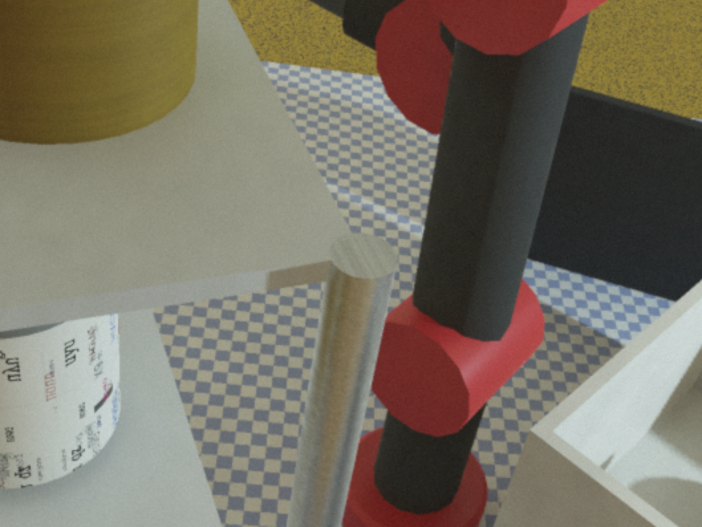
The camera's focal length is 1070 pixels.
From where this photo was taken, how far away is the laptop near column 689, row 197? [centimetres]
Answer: 86.1
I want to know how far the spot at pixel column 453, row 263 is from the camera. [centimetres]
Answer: 57.2
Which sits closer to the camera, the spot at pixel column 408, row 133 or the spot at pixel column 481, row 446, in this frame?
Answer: spot at pixel column 481, row 446
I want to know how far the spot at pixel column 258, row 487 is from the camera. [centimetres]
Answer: 75.7
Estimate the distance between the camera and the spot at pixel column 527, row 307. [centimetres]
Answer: 63.7
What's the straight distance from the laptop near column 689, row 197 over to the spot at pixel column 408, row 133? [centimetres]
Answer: 34.1
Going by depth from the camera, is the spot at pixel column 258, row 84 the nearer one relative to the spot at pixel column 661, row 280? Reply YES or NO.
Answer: YES
